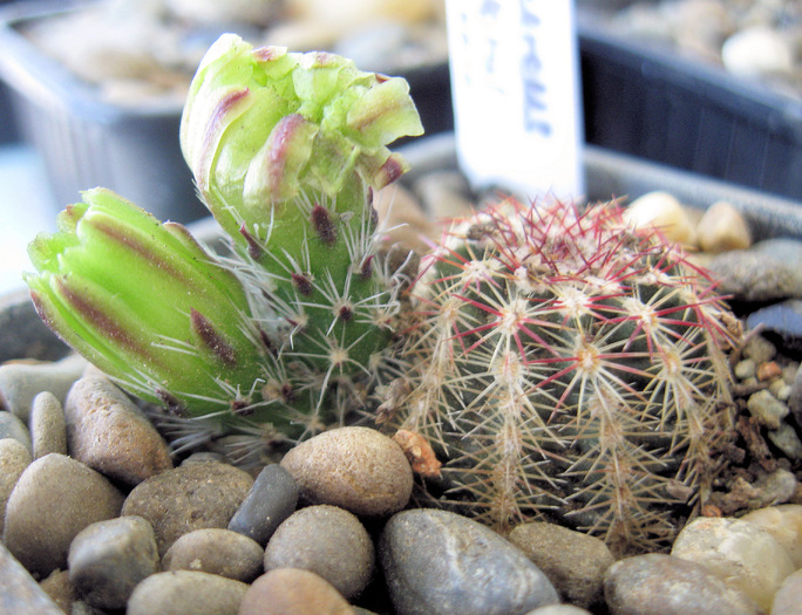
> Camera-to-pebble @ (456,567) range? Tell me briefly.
4.1 inches from the camera.
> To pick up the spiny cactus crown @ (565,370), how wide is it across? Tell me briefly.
I'd put it at 1.4 inches.
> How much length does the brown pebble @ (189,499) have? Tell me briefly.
Estimated 0.5 inches.
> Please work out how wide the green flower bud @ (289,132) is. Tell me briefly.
It's about 0.9 inches across.
